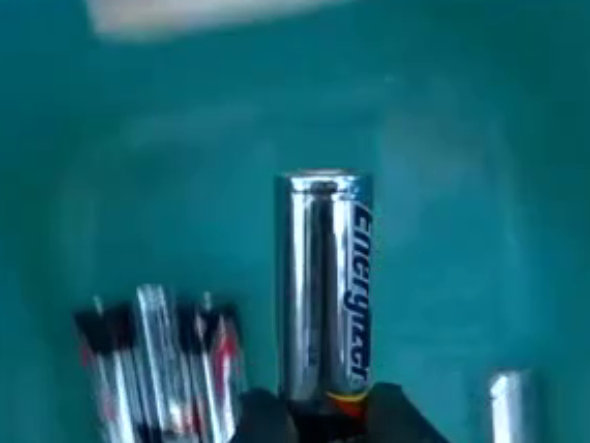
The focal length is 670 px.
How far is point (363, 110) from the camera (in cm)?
16.9
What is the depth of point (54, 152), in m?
0.18
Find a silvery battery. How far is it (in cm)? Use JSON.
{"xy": [323, 195], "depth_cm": 8.9}
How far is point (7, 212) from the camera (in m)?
0.19
